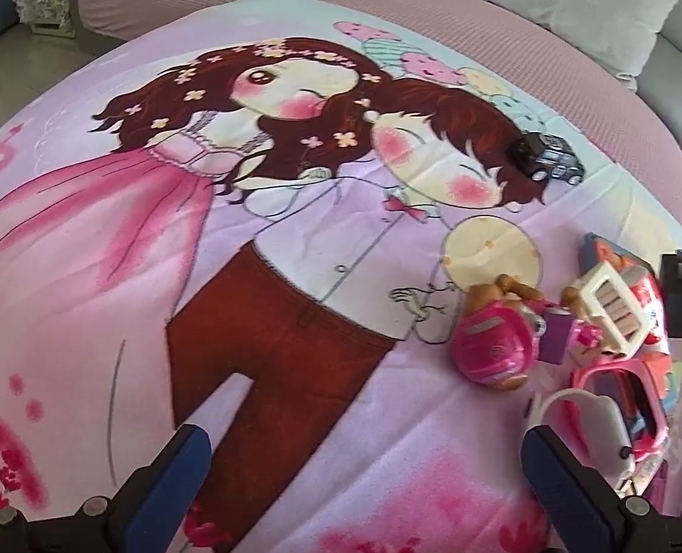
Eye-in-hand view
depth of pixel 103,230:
155 millimetres
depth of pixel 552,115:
313 millimetres
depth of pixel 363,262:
175 millimetres
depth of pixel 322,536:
109 millimetres
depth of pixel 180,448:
88 millimetres
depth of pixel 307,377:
141 millimetres
